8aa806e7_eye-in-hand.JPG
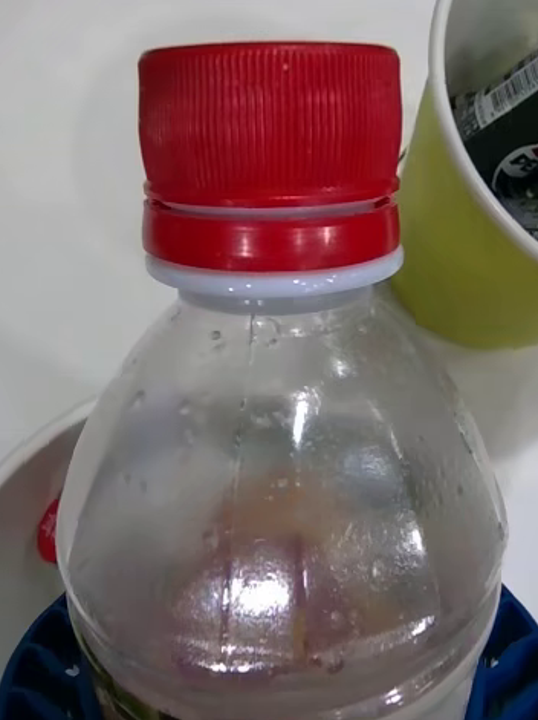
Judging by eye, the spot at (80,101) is 48.4 cm from the camera.
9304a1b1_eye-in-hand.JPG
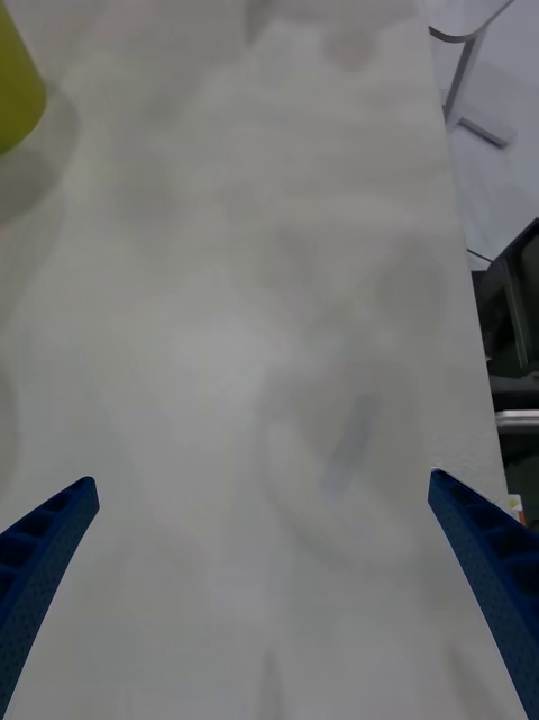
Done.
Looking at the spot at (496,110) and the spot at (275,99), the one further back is the spot at (496,110).
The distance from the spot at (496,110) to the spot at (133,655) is 182.6 cm.
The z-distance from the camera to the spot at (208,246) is 40.4 cm.
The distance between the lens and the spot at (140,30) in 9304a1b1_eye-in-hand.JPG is 51.5 cm.
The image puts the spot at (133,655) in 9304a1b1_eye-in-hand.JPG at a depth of 29.9 cm.
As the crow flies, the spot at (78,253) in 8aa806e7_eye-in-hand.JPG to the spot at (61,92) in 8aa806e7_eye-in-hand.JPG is 13.5 cm.
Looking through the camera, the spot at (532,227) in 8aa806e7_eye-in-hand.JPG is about 29.7 cm away.
